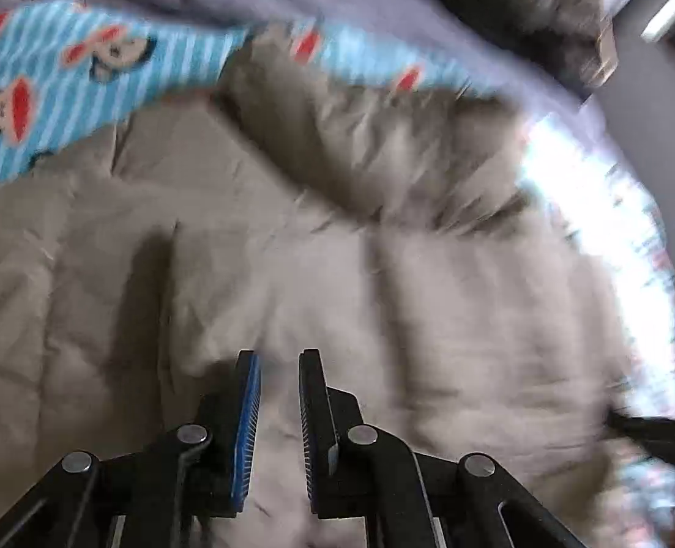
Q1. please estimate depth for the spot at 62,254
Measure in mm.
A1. 126 mm.

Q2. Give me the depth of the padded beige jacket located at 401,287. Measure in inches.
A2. 7.1 in.

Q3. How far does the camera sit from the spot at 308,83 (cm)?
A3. 20.4 cm.

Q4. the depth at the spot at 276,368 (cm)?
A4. 14.4 cm.

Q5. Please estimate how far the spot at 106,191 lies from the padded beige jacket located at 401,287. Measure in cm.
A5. 14.5 cm.

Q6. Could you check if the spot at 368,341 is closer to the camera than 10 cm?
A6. No.

